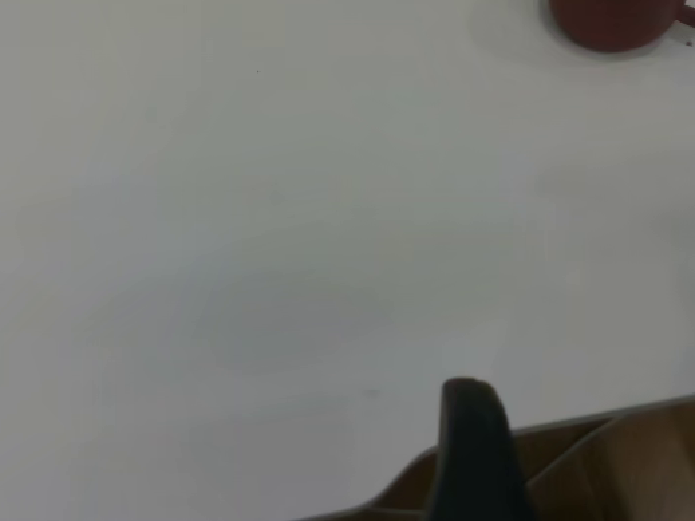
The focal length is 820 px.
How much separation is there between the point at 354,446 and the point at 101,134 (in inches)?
10.30

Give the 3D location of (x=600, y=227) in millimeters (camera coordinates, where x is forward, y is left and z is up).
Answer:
(512, -157, 21)

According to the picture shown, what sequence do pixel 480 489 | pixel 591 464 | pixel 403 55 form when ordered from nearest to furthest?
pixel 480 489, pixel 403 55, pixel 591 464

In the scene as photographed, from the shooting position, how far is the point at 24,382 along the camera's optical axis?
0.467 metres

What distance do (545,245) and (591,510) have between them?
0.891m

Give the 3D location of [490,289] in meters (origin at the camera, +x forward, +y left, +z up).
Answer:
(0.493, -0.086, -0.018)

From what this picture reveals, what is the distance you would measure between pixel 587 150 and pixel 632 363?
14.4 cm

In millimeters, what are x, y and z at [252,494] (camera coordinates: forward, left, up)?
(443, 51, -126)

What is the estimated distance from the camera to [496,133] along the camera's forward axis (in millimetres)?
541

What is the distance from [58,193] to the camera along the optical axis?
0.518 m

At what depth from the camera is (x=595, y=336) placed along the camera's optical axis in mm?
482

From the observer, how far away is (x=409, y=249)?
50.4 cm

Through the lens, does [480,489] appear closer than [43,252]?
Yes

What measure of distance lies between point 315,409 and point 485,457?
368 mm

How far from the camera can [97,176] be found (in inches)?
20.61

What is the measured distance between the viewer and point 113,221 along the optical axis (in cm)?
51.0

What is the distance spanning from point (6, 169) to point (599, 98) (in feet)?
1.282

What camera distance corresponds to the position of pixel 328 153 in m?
0.533

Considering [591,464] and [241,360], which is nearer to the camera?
[241,360]

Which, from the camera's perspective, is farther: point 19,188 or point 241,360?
point 19,188

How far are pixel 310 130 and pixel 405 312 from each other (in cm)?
14.2

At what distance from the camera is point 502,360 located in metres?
0.475

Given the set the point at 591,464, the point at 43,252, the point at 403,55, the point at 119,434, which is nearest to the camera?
the point at 119,434
